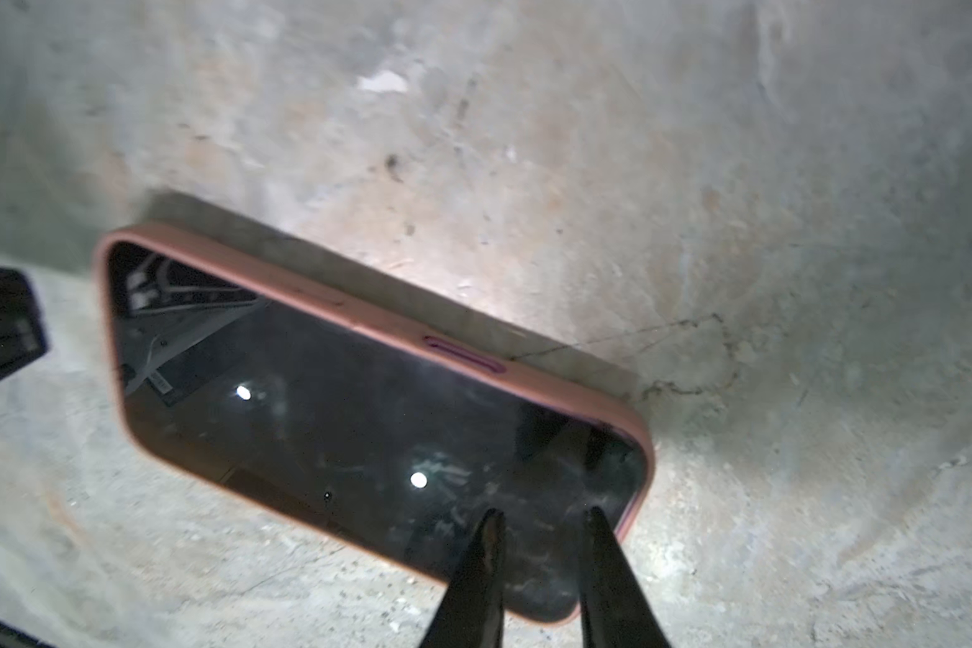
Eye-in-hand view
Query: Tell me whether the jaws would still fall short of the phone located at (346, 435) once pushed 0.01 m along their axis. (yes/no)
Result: Yes.
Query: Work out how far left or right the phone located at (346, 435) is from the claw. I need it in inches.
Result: 2.1 in left.
